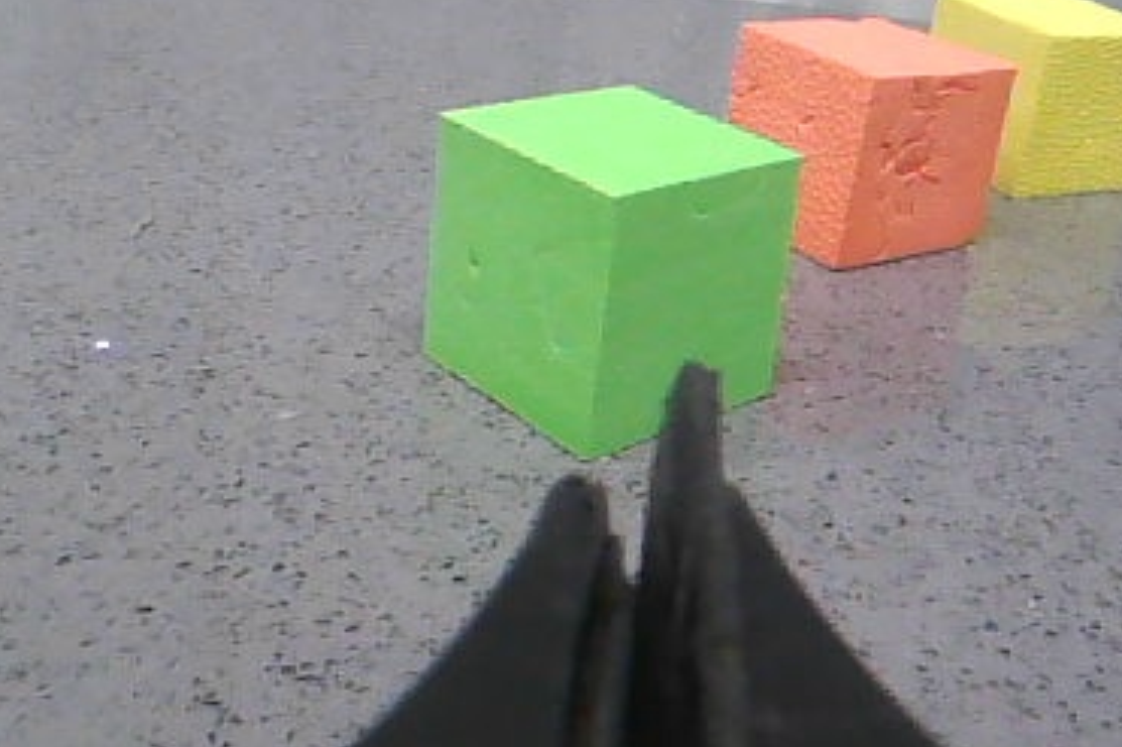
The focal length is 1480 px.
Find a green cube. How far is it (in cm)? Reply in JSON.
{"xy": [606, 261], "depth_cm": 30.3}
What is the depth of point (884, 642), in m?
0.272
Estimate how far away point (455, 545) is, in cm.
28.4
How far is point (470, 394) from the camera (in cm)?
34.0
